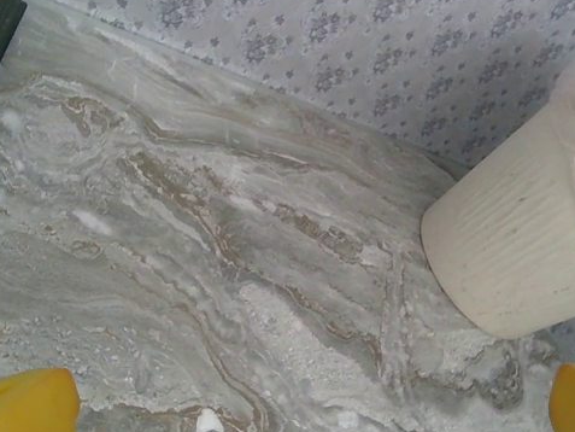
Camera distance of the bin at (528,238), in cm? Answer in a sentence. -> The distance from the camera to the bin at (528,238) is 50.4 cm.
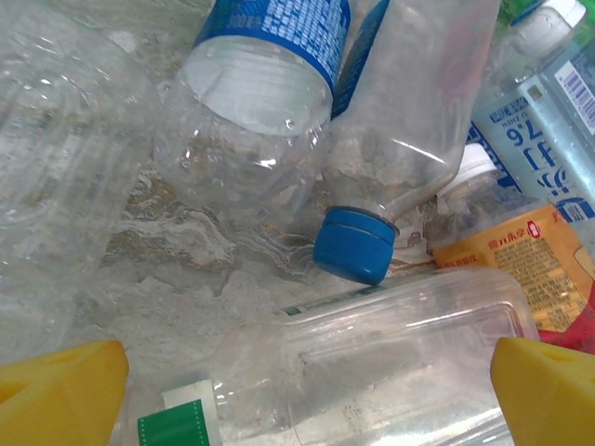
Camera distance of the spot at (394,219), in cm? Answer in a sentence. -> The distance from the camera to the spot at (394,219) is 14.5 cm.
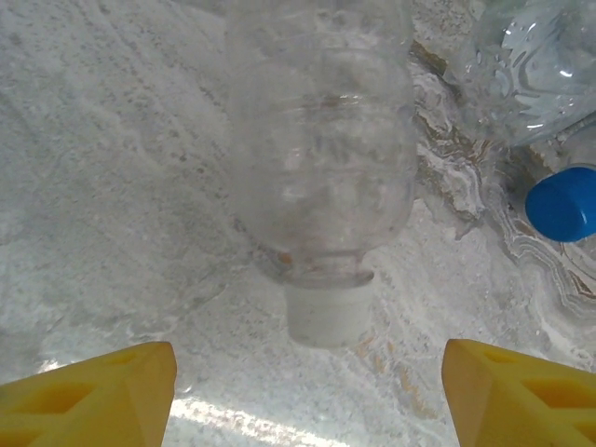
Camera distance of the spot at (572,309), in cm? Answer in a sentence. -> The distance from the camera to the spot at (572,309) is 20.1 cm.
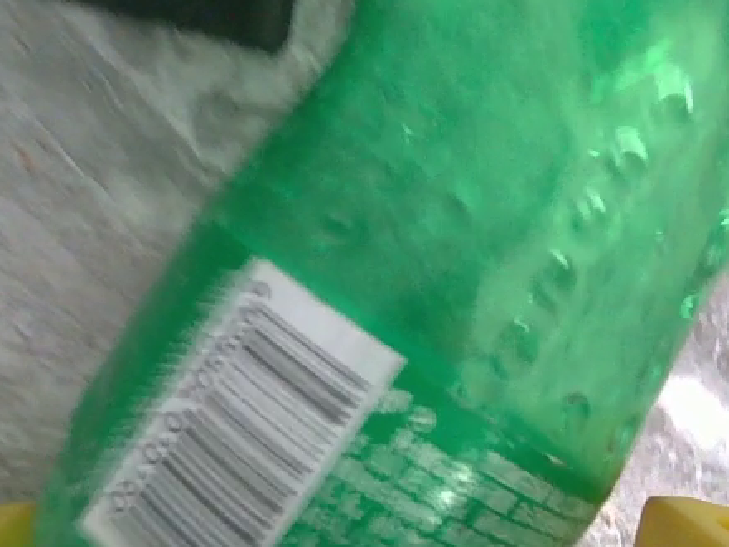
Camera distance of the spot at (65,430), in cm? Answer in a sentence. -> The distance from the camera to the spot at (65,430) is 10.4 cm.
